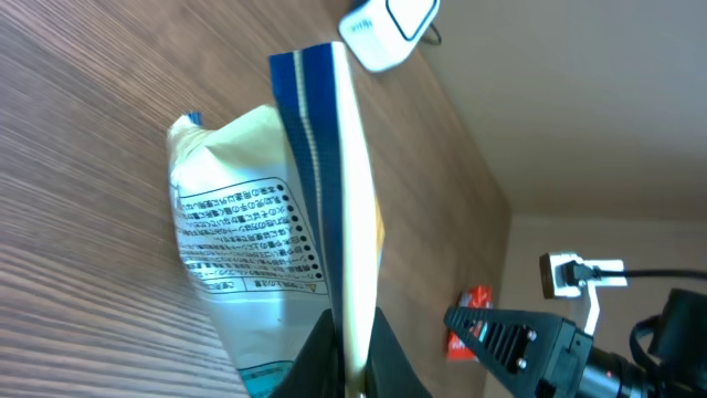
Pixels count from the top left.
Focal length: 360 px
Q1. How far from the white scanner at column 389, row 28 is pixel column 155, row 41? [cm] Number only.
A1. 26.9

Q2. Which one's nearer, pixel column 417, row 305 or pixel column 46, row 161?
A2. pixel column 46, row 161

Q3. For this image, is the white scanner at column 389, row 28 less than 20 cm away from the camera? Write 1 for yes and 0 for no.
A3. 0

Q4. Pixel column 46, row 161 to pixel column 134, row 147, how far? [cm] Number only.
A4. 5.4

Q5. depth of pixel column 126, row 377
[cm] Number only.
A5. 27.1

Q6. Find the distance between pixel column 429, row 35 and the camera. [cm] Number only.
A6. 60.8

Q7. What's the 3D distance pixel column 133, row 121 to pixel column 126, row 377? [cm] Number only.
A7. 19.7

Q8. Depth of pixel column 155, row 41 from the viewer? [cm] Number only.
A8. 28.6

